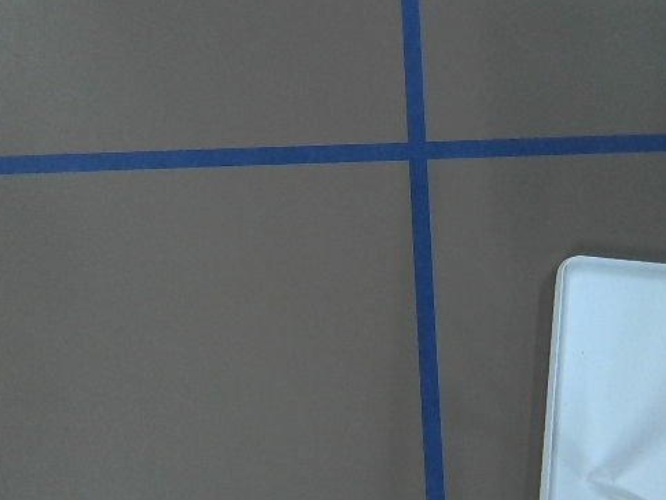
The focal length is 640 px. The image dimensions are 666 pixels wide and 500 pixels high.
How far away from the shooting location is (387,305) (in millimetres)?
349

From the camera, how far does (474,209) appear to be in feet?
1.159

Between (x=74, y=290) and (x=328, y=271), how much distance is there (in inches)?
5.42

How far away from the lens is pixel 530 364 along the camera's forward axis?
0.348 metres

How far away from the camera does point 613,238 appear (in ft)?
1.162

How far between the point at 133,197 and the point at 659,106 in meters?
0.297

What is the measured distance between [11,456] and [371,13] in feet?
1.019

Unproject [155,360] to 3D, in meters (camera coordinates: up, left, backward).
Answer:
(-0.060, 0.095, -0.344)

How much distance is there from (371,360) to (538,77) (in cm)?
18.4

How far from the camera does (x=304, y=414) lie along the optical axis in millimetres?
344

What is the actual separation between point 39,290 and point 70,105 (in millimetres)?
103

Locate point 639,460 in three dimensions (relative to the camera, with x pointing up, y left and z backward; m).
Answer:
(-0.114, -0.165, -0.343)

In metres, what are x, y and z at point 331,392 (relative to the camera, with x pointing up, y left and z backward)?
(-0.077, 0.001, -0.345)

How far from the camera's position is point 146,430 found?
341mm

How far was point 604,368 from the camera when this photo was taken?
347 mm

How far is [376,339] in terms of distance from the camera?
0.347 metres

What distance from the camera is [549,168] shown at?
35.6cm

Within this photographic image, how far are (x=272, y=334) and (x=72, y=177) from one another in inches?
5.47
